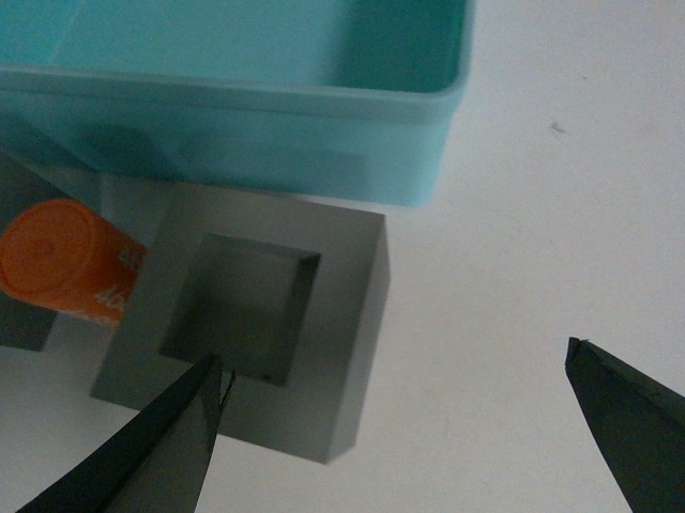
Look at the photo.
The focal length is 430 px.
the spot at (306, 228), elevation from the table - 3.3 inches
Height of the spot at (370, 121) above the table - 3.5 inches
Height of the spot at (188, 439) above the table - 5.9 inches
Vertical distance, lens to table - 9.2 inches
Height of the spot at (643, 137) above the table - 0.0 inches
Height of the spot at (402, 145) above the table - 2.9 inches
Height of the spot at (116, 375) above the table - 3.2 inches
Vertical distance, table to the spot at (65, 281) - 3.3 inches
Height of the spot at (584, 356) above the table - 5.2 inches
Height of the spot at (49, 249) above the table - 3.3 inches
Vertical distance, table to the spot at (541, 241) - 0.0 inches
